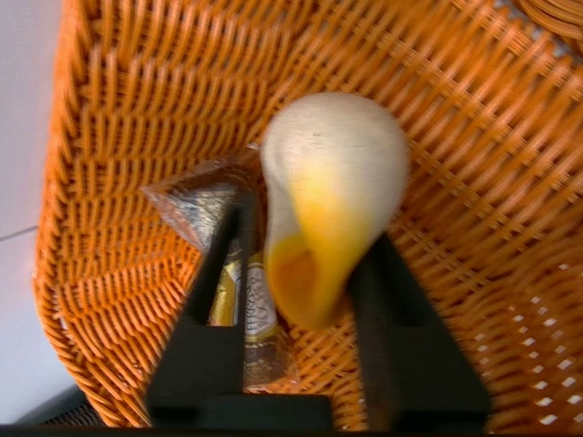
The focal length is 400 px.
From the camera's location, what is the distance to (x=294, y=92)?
0.175 m

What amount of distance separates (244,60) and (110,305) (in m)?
0.173

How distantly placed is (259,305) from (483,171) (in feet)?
0.339

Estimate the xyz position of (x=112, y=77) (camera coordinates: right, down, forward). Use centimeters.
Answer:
(-6.5, -5.1, 13.8)

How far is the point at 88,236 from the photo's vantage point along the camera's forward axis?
0.199m

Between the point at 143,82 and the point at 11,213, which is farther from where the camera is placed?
the point at 11,213

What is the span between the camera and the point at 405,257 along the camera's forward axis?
17.4cm

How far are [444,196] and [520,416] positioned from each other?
77mm

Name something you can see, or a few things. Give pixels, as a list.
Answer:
- cream bun [332, 200]

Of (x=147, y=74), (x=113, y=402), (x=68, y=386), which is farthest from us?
(x=68, y=386)

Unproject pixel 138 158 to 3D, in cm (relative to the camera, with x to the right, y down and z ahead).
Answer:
(-6.9, -2.7, 17.3)

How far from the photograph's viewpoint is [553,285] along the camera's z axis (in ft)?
0.441

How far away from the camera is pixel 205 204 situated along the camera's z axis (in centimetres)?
17.7

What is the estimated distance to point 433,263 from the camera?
6.67 inches

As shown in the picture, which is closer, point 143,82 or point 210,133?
point 143,82

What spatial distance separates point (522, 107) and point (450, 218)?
46 mm

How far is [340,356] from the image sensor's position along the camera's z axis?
0.686ft

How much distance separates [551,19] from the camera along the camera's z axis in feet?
0.392
